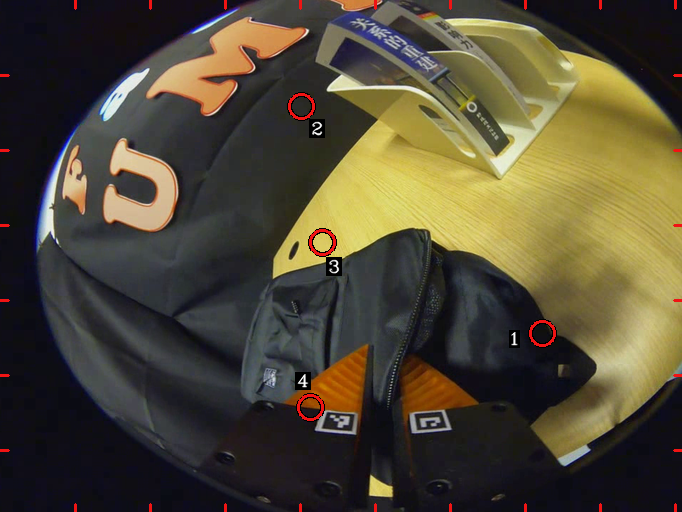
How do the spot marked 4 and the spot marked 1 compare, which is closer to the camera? The spot marked 4 is closer to the camera.
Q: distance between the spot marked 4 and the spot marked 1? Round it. Around 15 cm, point to point.
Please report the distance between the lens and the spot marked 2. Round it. I'd estimate 48 cm.
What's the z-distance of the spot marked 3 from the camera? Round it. Close to 49 cm.
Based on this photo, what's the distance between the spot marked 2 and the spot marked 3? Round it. 42 cm
